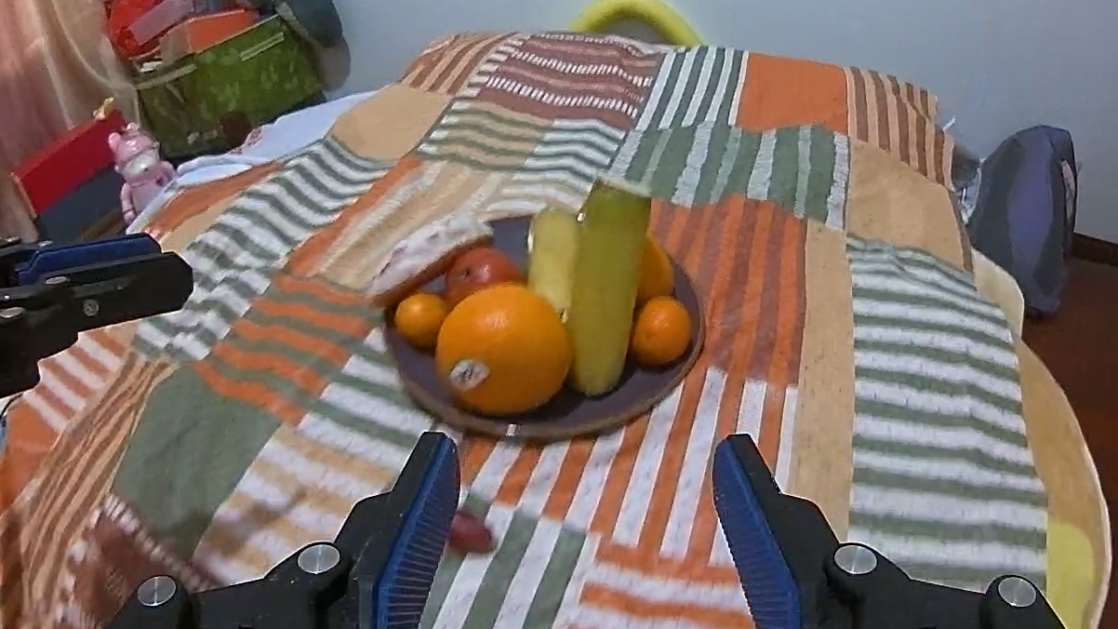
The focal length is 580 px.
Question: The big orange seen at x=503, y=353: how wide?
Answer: 6.1 cm

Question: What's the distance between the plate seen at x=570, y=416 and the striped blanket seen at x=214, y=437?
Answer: 21.7 cm

